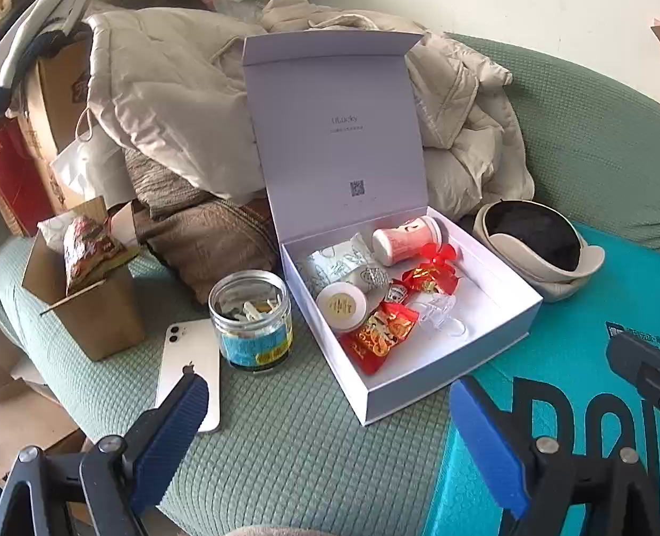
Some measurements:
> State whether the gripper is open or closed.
The gripper is open, with its two fingers spread wide apart.
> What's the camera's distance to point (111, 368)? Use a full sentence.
The estimated depth of point (111, 368) from the camera is 31.0cm.
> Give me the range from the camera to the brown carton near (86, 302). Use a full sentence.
The camera sees the brown carton near (86, 302) at a depth of 26.8cm.
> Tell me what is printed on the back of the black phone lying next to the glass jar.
The phone beside the jar is white, not black, and it has an Apple logo on its back.
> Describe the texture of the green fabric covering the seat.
It has a quilted texture made of small raised shapes.
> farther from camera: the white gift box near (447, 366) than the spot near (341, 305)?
nope
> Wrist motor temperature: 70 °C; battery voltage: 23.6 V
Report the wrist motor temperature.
70 °C
